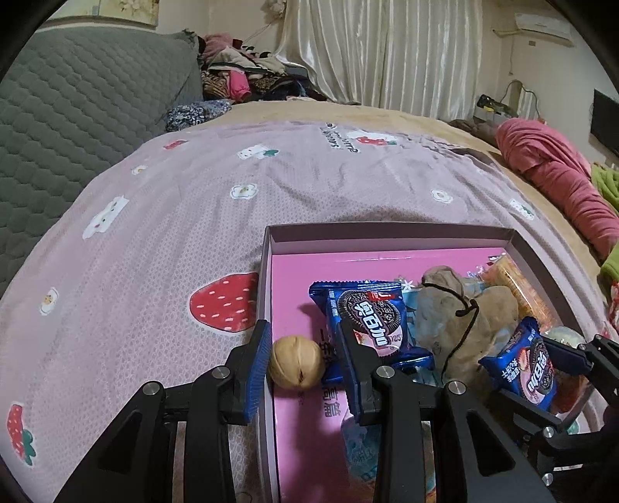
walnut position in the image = column 297, row 362
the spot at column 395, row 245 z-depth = 215 millimeters
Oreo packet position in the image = column 368, row 323
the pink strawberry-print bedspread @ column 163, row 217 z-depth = 240 millimeters
